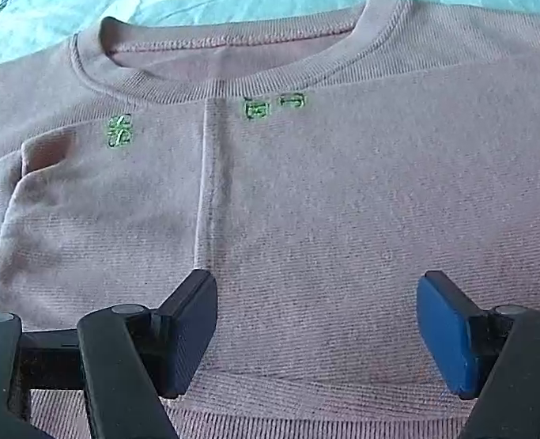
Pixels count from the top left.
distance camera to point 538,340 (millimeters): 82
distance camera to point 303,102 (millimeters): 284
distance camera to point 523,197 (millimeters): 223
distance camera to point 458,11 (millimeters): 313
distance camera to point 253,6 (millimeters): 366
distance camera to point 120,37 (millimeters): 362
